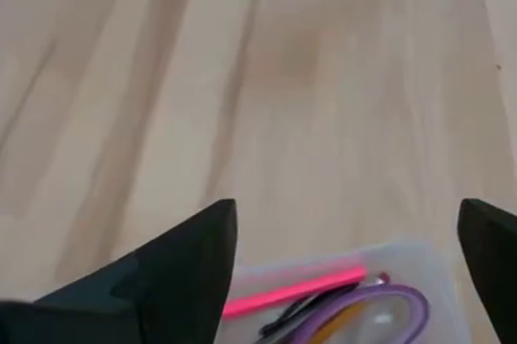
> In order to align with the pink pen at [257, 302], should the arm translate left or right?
Left
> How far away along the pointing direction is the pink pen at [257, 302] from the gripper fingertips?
Approximately 0.066 meters
